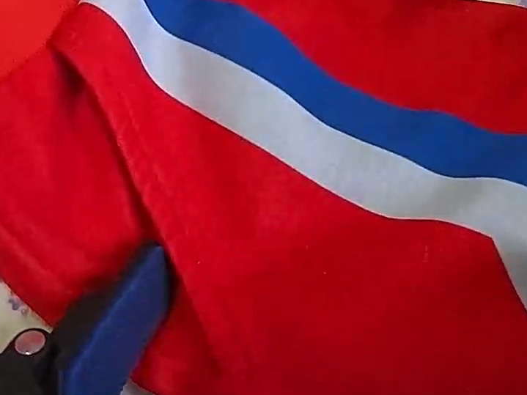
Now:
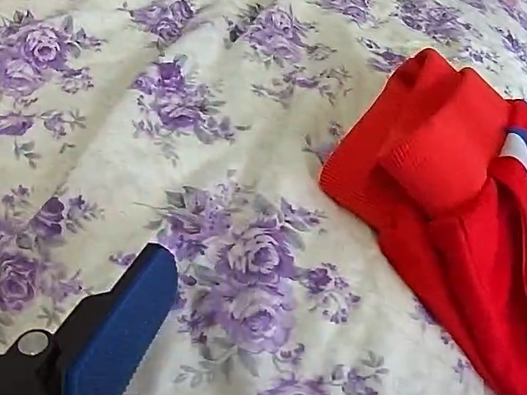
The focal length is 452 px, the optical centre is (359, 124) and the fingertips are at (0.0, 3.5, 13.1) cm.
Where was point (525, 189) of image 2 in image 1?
[101, 43]
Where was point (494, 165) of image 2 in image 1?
[63, 26]
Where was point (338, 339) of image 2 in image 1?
out of view
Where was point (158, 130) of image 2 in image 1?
out of view
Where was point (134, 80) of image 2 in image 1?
out of view
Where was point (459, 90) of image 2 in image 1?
out of view
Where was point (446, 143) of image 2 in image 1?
out of view
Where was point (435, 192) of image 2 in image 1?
out of view
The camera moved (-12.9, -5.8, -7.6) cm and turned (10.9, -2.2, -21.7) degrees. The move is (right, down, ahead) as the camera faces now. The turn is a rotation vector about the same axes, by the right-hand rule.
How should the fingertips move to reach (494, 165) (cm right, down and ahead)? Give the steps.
In image 1: (63, 26)
Lens distortion: too large to triangulate
Depth: about 19.2 cm
Right of the camera: about 5.9 cm
Down from the camera: about 1.8 cm
From the fingertips = (right, down, depth) - fingertips = (5.9, 1.8, 19.2) - (0.0, 3.5, 13.1) = (5.9, -1.7, 6.1) cm
Would the fingertips close on that exact spot? no
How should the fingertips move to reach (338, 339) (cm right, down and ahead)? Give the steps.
In image 1: out of view, so can't triangulate
Depth: about 13.7 cm
Right of the camera: about -0.7 cm
Down from the camera: about 7.1 cm
From the fingertips = (right, down, depth) - fingertips = (-0.7, 7.1, 13.7) - (0.0, 3.5, 13.1) = (-0.7, 3.6, 0.6) cm
Would the fingertips close on that exact spot? no
